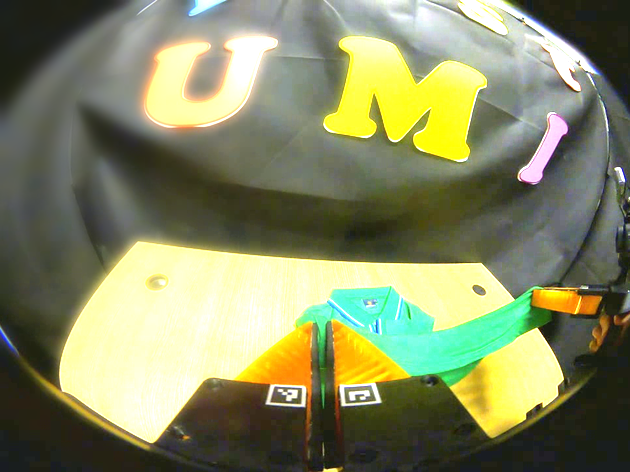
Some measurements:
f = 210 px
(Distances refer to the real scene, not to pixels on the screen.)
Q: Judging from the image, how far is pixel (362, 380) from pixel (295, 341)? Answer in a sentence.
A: Pixel (362, 380) and pixel (295, 341) are 5.3 cm apart.
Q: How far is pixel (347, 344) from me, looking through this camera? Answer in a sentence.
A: The depth of pixel (347, 344) is 10.9 cm.
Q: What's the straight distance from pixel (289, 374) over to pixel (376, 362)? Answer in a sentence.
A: A straight line from pixel (289, 374) to pixel (376, 362) would be 4.4 cm long.
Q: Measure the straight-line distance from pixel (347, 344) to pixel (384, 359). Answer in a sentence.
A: Measured in 3D, the distance from pixel (347, 344) to pixel (384, 359) is 2.8 cm.
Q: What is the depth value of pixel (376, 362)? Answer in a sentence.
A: Relative to the camera, pixel (376, 362) sits at a depth of 8.5 cm.
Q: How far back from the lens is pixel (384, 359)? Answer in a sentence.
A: The scene depth at pixel (384, 359) is 8.7 cm.
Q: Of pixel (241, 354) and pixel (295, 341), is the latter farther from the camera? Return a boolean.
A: False
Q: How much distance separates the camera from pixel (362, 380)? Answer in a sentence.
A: The estimated depth of pixel (362, 380) from the camera is 7.1 cm.
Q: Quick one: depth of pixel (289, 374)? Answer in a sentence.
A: As far as I can tell, pixel (289, 374) is 7.7 cm from the camera.
